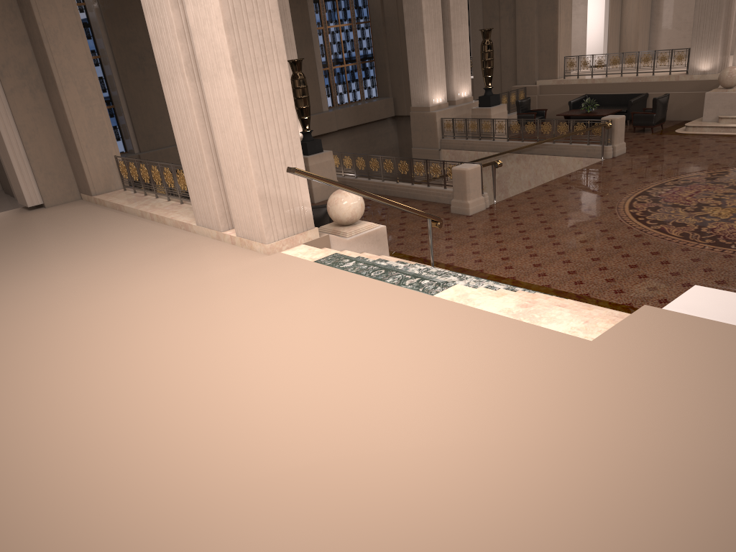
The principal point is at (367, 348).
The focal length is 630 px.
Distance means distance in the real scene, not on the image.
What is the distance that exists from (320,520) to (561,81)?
62.4 feet

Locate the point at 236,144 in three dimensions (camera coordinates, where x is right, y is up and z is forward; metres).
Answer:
(-1.45, 2.25, 6.96)

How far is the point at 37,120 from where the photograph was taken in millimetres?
11078

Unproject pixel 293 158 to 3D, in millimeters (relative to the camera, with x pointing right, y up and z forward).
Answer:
(-848, 2169, 7220)

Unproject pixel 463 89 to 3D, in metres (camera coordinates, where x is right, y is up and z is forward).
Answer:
(2.69, 7.26, 17.73)

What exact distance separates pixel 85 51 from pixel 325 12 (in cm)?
1405

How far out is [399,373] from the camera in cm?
448

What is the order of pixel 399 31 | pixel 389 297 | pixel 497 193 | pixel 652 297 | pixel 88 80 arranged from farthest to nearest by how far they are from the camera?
pixel 399 31
pixel 497 193
pixel 88 80
pixel 652 297
pixel 389 297

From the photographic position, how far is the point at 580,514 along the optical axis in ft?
9.96

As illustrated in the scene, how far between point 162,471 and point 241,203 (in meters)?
4.36

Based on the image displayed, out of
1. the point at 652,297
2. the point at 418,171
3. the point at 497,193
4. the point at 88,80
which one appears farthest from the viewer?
the point at 497,193

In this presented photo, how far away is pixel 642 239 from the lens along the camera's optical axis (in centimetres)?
907

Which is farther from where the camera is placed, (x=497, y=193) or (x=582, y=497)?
(x=497, y=193)

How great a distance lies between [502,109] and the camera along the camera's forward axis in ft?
54.5

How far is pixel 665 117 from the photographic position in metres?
15.7

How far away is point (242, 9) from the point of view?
6.37 metres

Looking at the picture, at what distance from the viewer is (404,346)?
15.9 ft

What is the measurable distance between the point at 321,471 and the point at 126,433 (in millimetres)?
1492

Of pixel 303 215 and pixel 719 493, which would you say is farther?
pixel 303 215

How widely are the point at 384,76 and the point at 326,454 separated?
23454 mm

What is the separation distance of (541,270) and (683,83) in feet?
37.6

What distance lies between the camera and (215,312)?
596 cm

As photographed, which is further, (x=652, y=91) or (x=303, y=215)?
(x=652, y=91)
